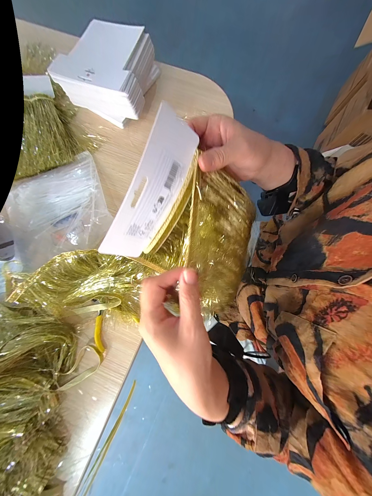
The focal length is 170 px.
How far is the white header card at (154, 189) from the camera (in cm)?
18.6
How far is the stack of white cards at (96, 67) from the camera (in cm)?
39.7
